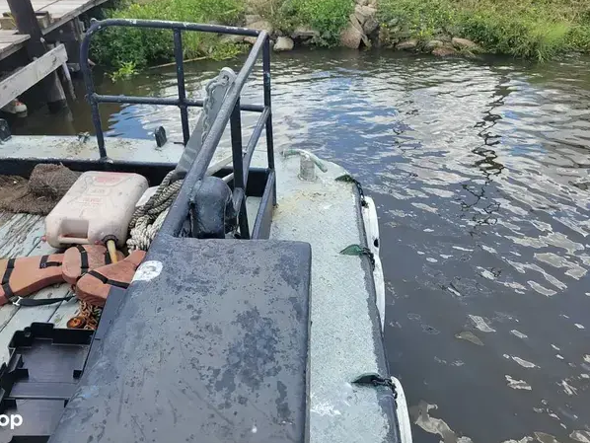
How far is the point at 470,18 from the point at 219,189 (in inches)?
555

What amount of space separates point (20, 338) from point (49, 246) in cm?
121

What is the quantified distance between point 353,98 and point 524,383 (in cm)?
737

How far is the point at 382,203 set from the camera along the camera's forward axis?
6926mm

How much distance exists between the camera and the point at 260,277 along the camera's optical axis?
1261 millimetres

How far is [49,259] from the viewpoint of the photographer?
333 centimetres

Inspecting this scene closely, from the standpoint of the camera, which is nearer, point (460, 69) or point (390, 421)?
point (390, 421)

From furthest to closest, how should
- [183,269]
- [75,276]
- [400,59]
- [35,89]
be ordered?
[400,59] → [35,89] → [75,276] → [183,269]

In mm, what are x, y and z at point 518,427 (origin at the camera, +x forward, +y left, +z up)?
(4058, -1657, -1530)

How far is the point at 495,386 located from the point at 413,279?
4.66ft

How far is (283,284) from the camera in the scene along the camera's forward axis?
1248 mm

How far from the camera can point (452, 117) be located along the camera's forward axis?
9.56 metres

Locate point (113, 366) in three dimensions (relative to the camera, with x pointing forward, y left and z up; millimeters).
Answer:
(1067, 357, -286)

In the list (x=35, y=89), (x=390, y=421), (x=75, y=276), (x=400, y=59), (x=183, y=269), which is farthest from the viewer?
(x=400, y=59)

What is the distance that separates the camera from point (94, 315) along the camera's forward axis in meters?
2.96

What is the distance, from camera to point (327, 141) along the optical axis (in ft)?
29.0

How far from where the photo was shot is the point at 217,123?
1.87 metres

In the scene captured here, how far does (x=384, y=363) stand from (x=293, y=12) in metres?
13.5

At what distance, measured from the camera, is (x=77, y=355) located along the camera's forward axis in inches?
105

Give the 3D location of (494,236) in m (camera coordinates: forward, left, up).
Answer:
(6.18, -2.26, -0.17)

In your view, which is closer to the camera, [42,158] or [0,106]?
[42,158]

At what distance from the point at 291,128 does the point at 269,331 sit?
8.44 metres

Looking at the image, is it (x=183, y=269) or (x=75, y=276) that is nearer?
(x=183, y=269)
